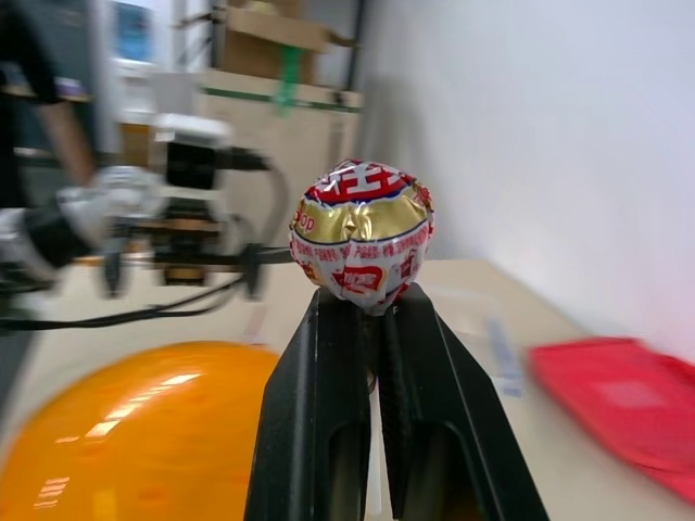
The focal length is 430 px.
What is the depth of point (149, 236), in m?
0.30
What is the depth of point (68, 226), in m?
0.34
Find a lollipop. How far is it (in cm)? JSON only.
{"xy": [363, 236], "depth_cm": 6.8}
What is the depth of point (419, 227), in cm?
7.0
